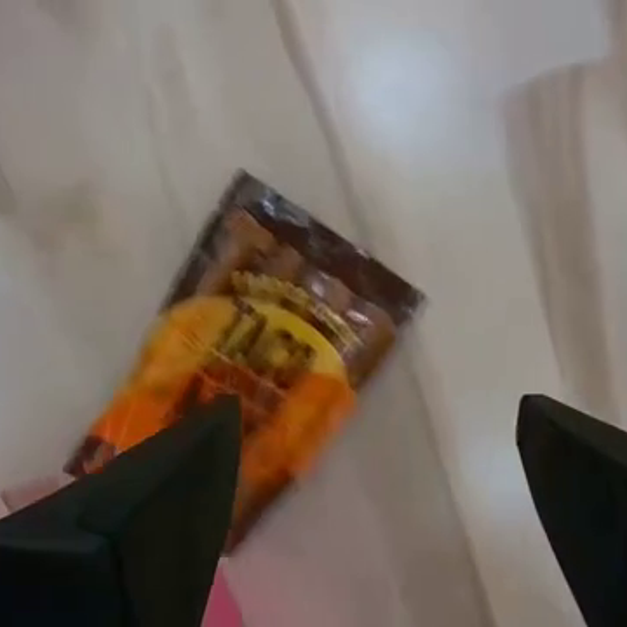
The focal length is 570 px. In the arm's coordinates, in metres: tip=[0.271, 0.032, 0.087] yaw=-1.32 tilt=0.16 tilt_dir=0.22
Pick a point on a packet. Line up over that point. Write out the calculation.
Packet: pixel (284, 314)
Going straight down, the gripper lands at: (358, 321)
Error right in the picture ≈ -0.026 m
Error up in the picture ≈ 0.003 m
Picture right, in the arm's axes = (cos(yaw), sin(yaw)) = (cos(-1.32), sin(-1.32)) = (0.248, -0.969)
Picture up, in the arm's axes = (-sin(yaw), cos(yaw)) = (0.969, 0.248)
Move = error right × picture right + error up × picture up = -0.026 × (0.248, -0.969) + 0.003 × (0.969, 0.248) = (-0.004, 0.026) m
Goal = tip + move = (0.271, 0.032) + (-0.004, 0.026) = (0.267, 0.058) m
Distance to move = √((-0.004)² + 0.026²) = 0.026 m
Lined up before the move (within 0.02 m)? 0.026 ≥ 0.02, so no
